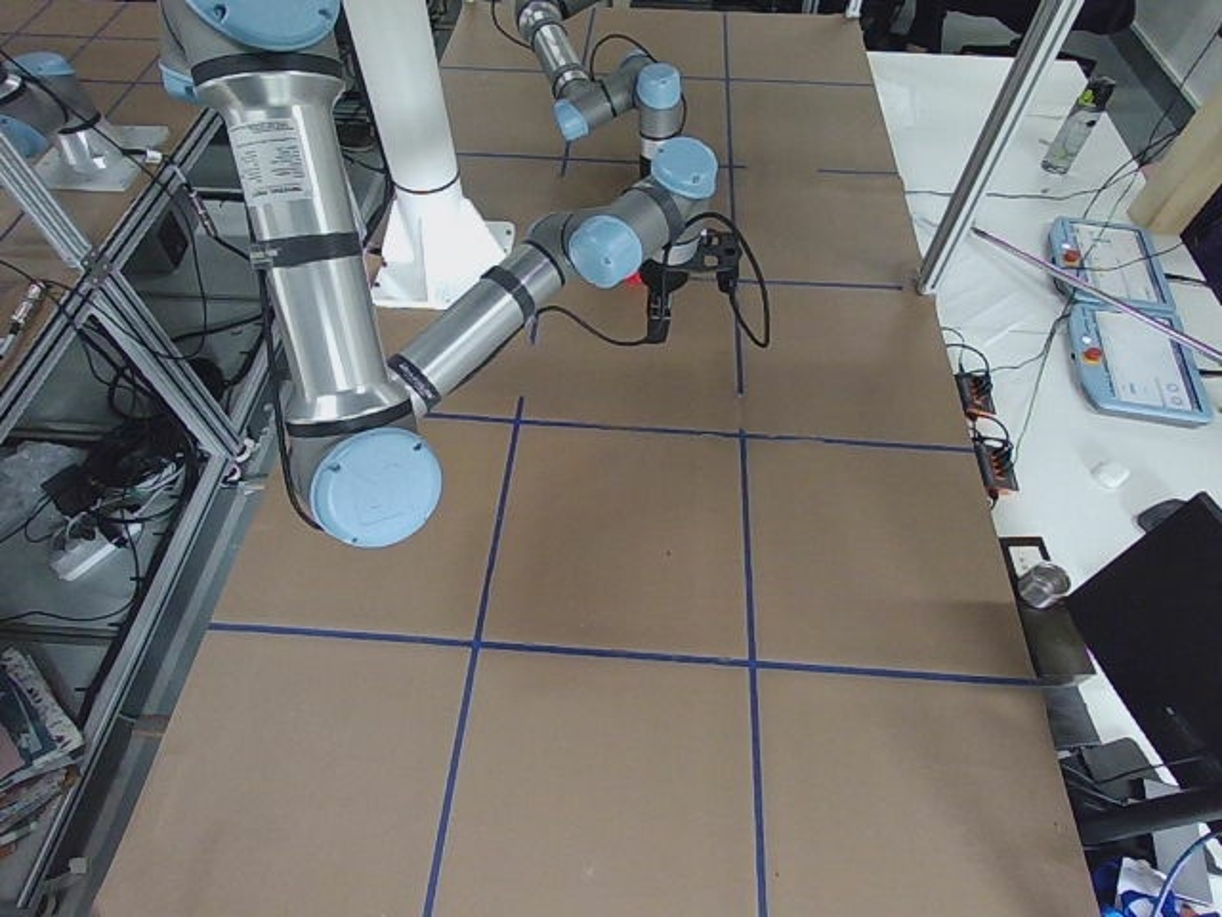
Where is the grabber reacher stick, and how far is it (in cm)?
(1144, 318), 150.9 cm
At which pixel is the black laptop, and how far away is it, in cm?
(1152, 623), 85.9 cm
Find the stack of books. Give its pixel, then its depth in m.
(41, 749), 1.531 m
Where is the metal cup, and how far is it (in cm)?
(1041, 587), 108.6 cm
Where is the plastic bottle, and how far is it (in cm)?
(1066, 149), 181.2 cm
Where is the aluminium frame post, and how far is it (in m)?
(1014, 115), 1.115 m
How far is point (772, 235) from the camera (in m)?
1.557
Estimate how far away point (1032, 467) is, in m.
1.329
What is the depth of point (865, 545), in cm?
111.8
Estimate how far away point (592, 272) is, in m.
0.800
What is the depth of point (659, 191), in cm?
79.8
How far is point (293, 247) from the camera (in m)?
0.588
